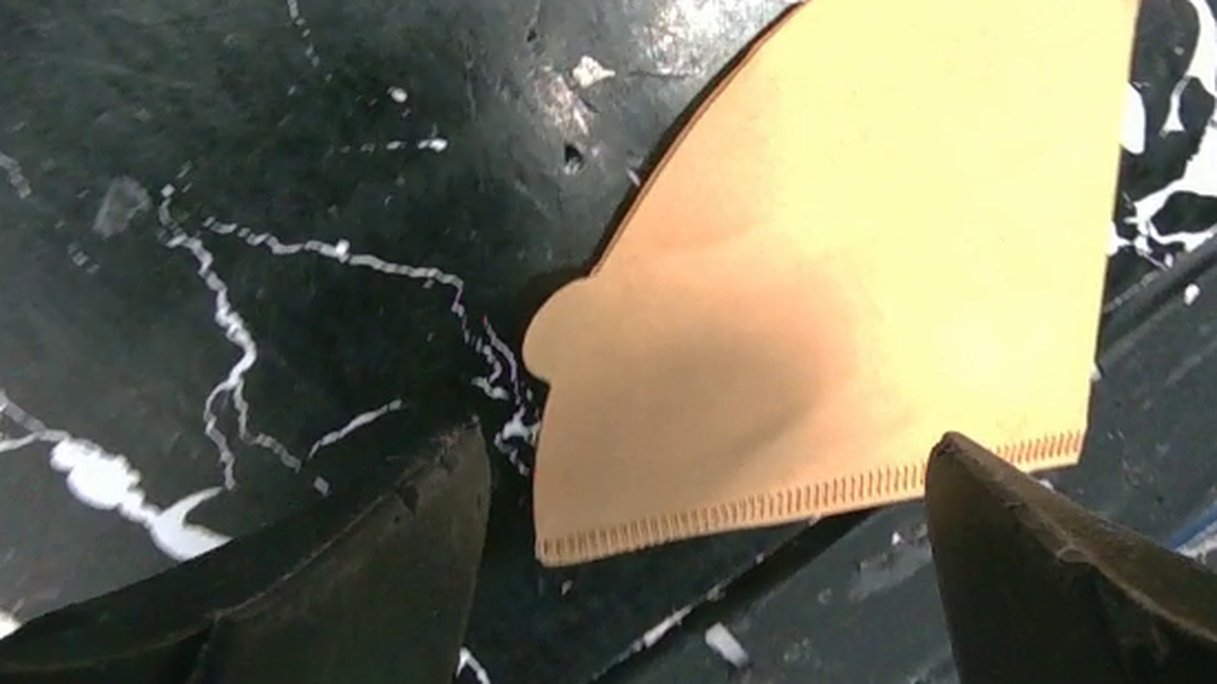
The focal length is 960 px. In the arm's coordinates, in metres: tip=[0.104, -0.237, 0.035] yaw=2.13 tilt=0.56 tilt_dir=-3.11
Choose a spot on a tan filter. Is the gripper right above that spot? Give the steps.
Tan filter: pixel (835, 304)
Where the gripper would land: (667, 391)
Offset right in the picture ~ 0.031 m
Offset up in the picture ~ 0.012 m
Picture right, in the arm's axes = (cos(yaw), sin(yaw)) = (cos(2.13), sin(2.13)) = (-0.531, 0.848)
Picture up, in the arm's axes = (-sin(yaw), cos(yaw)) = (-0.848, -0.531)
Move = offset right * picture right + offset up * picture up = 0.031 * (-0.531, 0.848) + 0.012 * (-0.848, -0.531) = (-0.027, 0.020) m
New position = tip + move = (0.104, -0.237) + (-0.027, 0.020) = (0.077, -0.217) m
Length of the move = sqrt((-0.027)**2 + 0.020**2) = 0.034 m
Lined up (within 0.02 m)? 0.034 >= 0.02, so no
